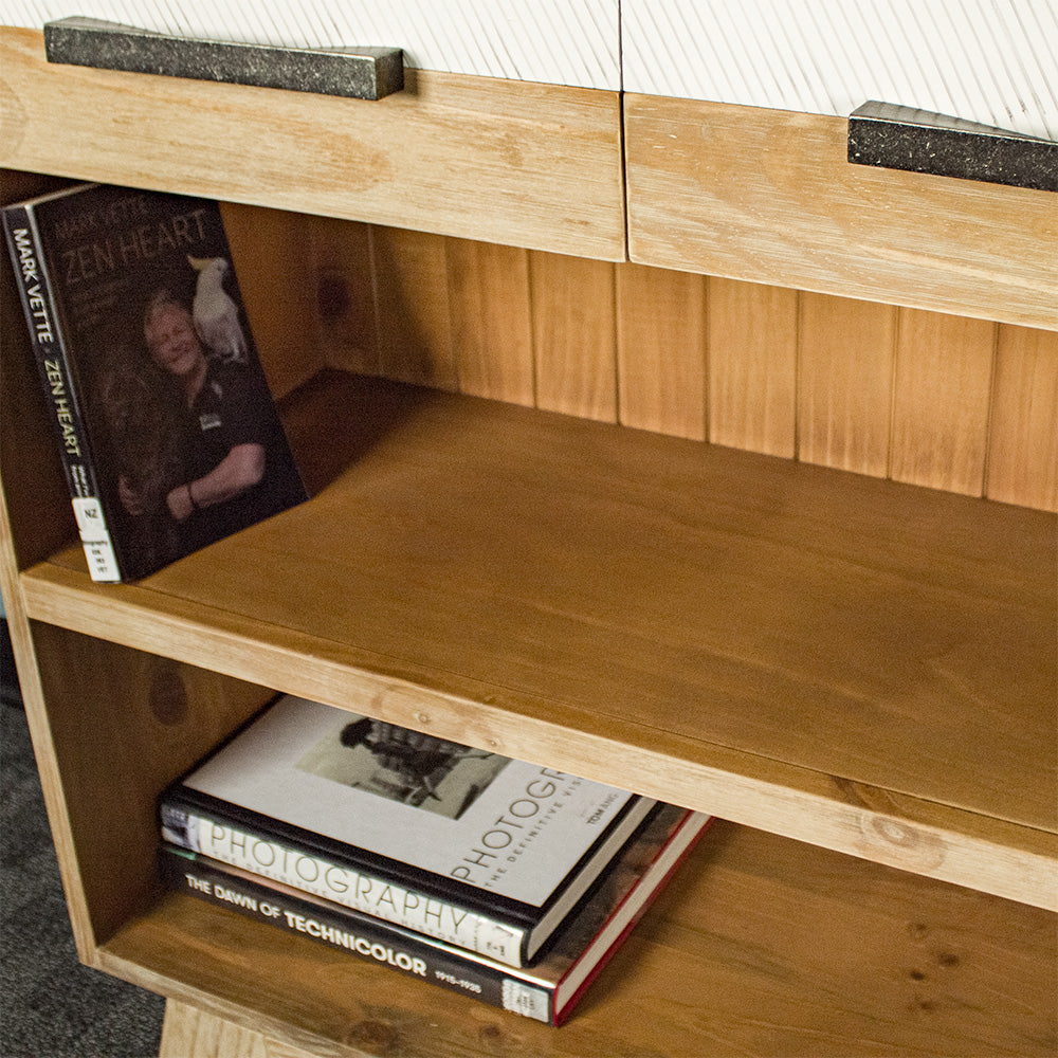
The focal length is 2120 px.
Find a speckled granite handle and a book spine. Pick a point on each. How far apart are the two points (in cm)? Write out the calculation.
Speckled granite handle: at (225, 59), depth: about 110.1 cm
Book spine: at (357, 934), depth: about 141.9 cm
Offset across the image: about 51.7 cm
Depth offset = 141.9 - 110.1 = 31.8 cm
Straight-line distance = sqrt(offset across the image^2 + depth offset^2) = sqrt(51.7^2 + 31.8^2) = 60.7 cm
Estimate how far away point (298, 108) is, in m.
1.12
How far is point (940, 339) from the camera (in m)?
1.34
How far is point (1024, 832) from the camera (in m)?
1.10
